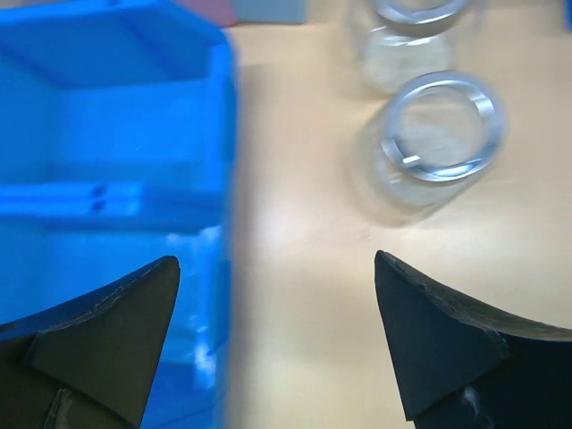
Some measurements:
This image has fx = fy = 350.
Does point (x=141, y=209) appear deeper in the image than point (x=379, y=262)? Yes
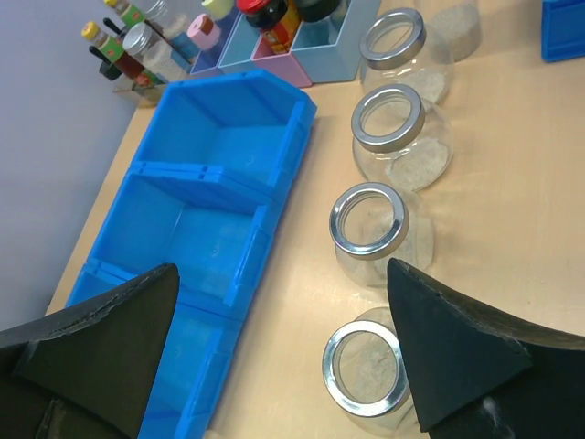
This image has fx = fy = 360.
Does point (x=330, y=55) appear deeper in the image than point (x=46, y=388)? Yes
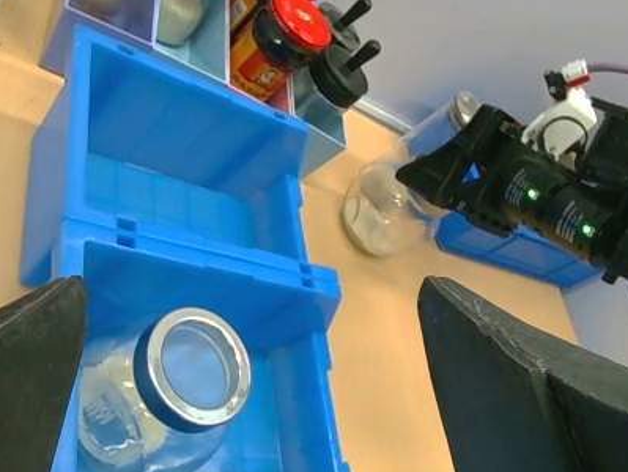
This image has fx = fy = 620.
Does point (x=222, y=384) appear deeper in the image than point (x=5, y=47)? No
